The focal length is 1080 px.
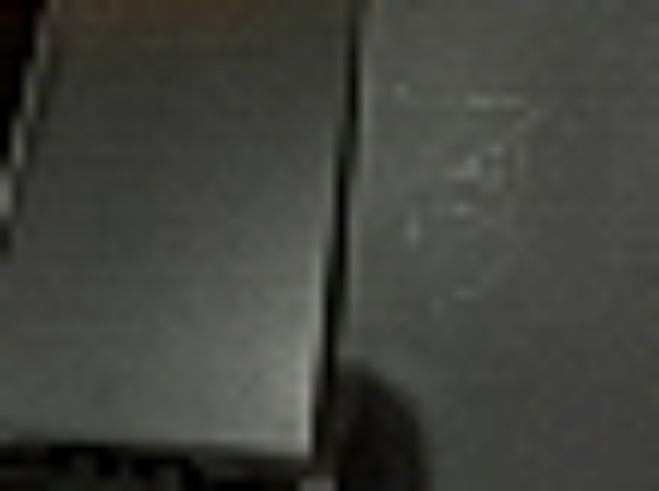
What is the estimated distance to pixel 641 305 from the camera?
419mm

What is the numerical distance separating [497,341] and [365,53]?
5.35 inches

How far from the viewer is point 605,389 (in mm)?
413

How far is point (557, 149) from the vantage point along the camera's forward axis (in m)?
0.44

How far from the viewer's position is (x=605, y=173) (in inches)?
17.03

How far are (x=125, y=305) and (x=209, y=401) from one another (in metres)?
0.06

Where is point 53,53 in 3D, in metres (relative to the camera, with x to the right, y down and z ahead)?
(-0.142, -0.099, 0.546)

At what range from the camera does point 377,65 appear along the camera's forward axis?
464mm

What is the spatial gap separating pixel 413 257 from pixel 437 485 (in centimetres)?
8.9

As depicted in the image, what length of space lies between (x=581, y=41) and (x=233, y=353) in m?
0.20

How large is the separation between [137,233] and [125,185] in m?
0.03

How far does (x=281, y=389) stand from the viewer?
465mm

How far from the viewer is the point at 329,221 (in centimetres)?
48.6

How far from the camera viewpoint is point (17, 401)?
1.597 feet

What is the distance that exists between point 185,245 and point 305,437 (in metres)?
0.11

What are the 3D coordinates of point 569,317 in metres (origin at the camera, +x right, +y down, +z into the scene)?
(0.090, 0.027, 0.422)

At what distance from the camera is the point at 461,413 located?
0.42 meters

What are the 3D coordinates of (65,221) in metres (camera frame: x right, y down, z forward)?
(-0.127, -0.012, 0.512)
